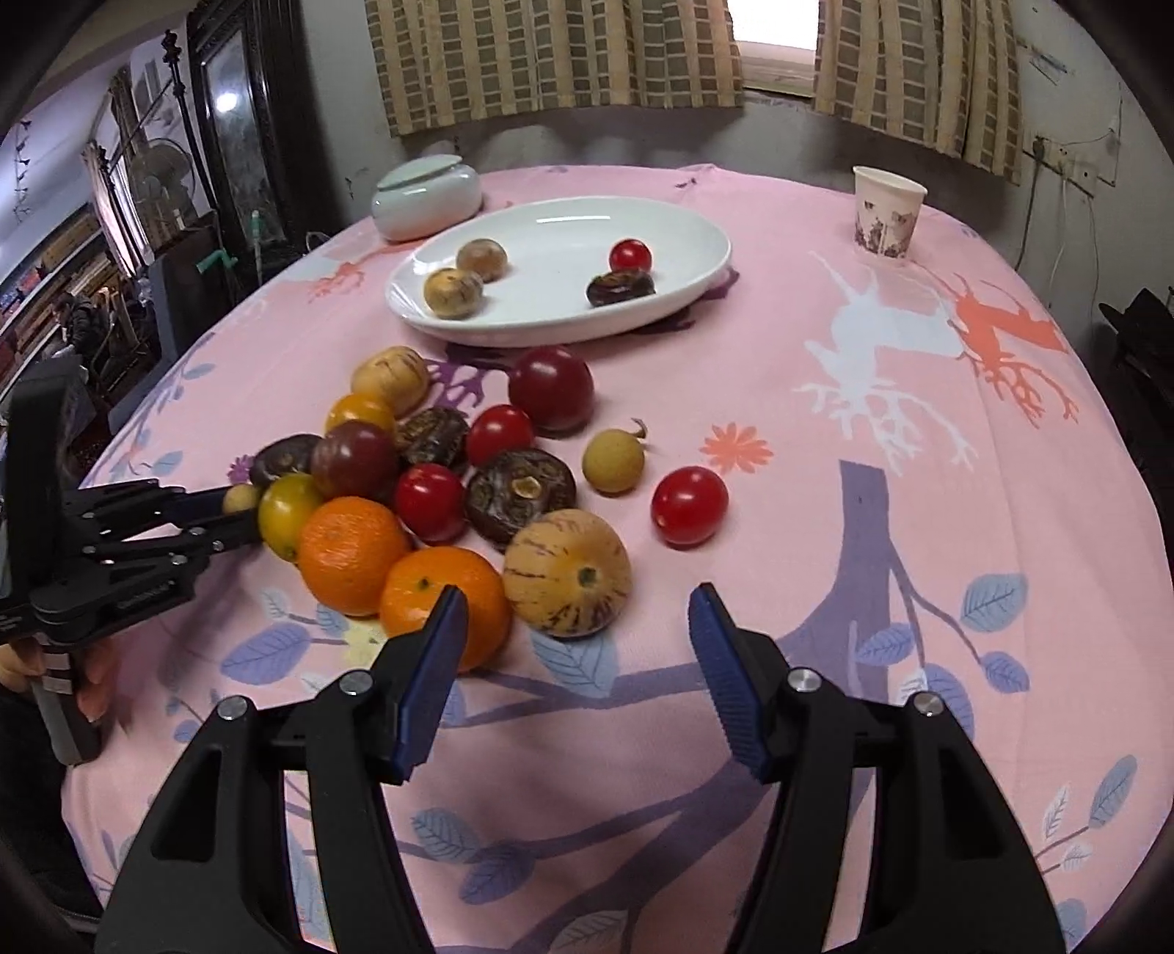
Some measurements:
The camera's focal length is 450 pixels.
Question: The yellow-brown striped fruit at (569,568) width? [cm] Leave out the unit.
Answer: 4

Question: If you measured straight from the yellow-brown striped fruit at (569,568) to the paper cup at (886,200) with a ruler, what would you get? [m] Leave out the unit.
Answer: 0.39

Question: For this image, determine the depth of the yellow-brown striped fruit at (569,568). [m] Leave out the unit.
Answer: 0.13

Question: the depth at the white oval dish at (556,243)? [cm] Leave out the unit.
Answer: 36

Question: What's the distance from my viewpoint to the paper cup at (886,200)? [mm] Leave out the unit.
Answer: 262

